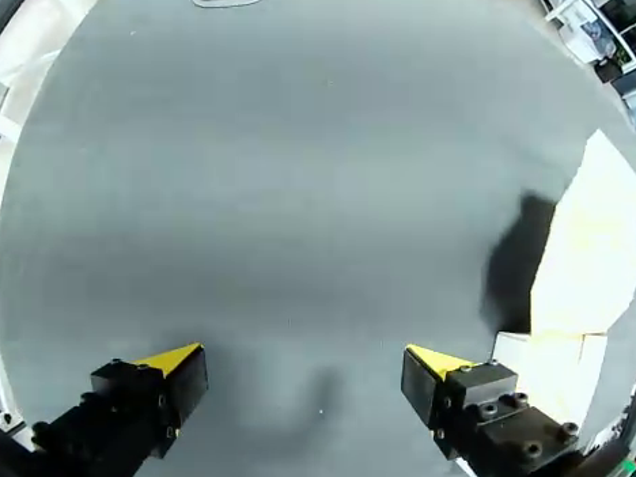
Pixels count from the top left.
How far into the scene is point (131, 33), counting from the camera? I'd say 18.5 cm.
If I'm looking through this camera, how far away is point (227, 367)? Its depth is about 18.1 cm.
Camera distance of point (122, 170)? The camera is 17.9 cm from point (122, 170).
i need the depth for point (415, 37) 22.4 cm or so.
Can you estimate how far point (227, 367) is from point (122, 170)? Around 16.8 cm.
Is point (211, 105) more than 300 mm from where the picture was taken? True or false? False.
